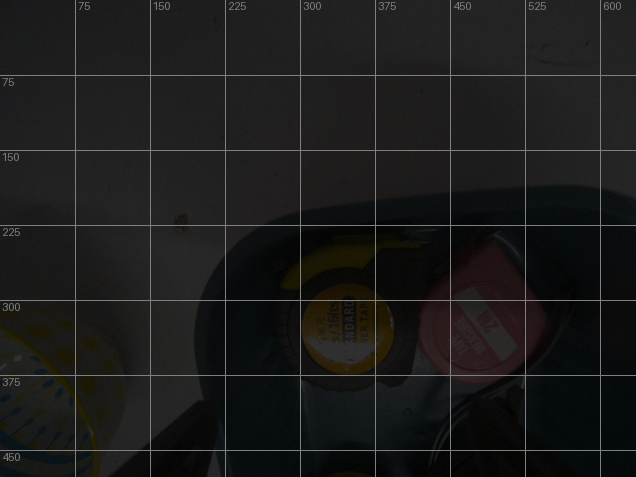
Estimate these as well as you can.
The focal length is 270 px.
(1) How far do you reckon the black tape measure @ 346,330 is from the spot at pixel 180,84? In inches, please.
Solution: Approx. 5.8 inches
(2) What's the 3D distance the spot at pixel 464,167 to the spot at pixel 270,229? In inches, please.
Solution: Approx. 4.4 inches
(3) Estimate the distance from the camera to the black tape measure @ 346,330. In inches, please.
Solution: Approx. 4.5 inches
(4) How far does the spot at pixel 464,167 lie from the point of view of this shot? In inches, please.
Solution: Approx. 5.5 inches
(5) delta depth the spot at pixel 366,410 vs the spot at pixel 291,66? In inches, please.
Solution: Approx. 0.9 inches
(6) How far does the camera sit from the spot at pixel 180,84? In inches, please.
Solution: Approx. 5.8 inches
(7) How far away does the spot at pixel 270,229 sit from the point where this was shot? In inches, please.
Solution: Approx. 3.4 inches
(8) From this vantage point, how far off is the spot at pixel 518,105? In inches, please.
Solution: Approx. 5.2 inches
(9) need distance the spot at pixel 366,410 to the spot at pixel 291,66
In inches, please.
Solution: Approx. 7.5 inches
